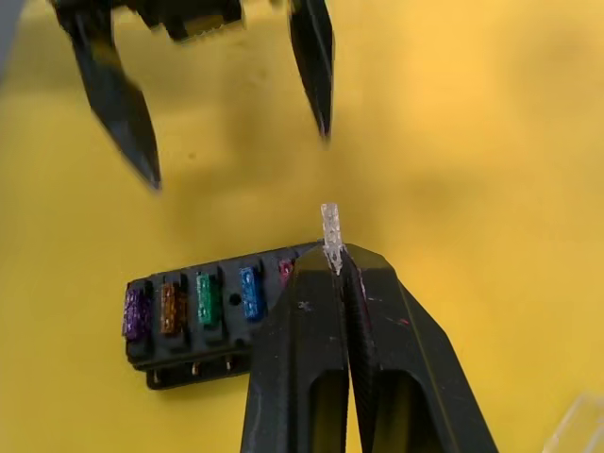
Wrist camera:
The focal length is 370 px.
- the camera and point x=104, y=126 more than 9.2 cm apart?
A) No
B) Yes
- B)
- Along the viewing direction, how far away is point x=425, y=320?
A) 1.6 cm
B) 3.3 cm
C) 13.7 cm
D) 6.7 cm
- D)
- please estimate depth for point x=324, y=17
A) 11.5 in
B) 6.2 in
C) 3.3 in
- B)
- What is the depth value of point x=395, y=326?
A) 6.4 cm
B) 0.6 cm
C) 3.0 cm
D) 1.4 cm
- A)
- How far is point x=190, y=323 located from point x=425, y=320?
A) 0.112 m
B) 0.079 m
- A)
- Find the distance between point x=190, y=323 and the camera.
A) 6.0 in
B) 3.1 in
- A)
